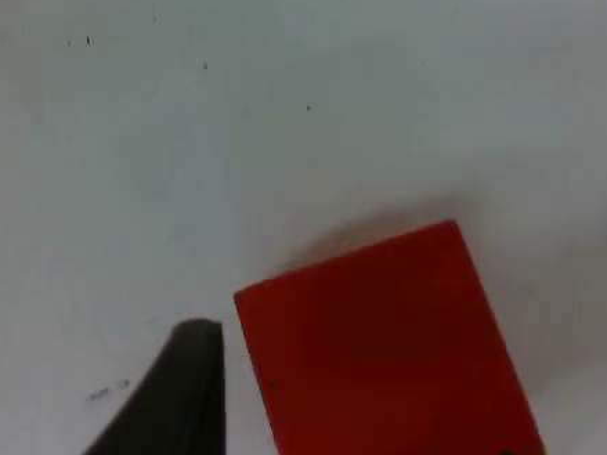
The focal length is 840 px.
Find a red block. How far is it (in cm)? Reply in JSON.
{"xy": [380, 358], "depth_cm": 17.5}
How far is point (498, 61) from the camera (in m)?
0.240
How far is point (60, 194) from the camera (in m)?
0.235
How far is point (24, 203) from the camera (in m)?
0.234
